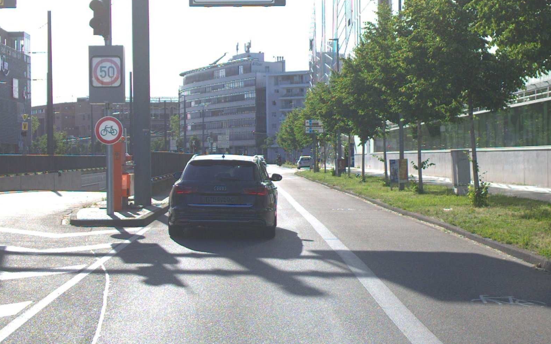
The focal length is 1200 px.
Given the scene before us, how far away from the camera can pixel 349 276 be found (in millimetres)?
14505

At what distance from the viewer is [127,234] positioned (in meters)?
20.9

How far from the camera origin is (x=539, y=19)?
19.7 m

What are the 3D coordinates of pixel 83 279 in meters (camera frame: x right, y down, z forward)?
(-2.22, 1.24, 13.95)

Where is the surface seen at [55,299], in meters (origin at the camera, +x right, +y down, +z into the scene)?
(-2.20, 1.27, 11.98)

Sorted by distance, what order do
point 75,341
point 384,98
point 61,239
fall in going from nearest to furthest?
point 75,341
point 61,239
point 384,98

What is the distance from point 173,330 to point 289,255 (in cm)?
712

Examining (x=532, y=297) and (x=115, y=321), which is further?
(x=532, y=297)

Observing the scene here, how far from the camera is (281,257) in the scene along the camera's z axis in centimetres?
1690

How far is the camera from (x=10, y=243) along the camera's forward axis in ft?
60.7

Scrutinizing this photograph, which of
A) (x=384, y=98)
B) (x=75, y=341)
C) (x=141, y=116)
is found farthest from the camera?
(x=384, y=98)

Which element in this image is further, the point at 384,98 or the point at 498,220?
the point at 384,98

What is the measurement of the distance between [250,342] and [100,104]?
53.8 ft

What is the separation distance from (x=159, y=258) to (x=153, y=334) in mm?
6425

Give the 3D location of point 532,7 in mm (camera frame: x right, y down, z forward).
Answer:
(4174, -2660, 19487)

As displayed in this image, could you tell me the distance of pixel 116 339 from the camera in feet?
31.8

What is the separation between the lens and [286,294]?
12798mm

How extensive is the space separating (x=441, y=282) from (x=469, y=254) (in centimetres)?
389

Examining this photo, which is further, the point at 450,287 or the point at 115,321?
the point at 450,287

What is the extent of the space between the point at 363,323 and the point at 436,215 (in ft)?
55.0

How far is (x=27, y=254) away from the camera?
16873 millimetres

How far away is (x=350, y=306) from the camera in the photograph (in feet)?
39.4

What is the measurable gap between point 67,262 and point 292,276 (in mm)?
3324
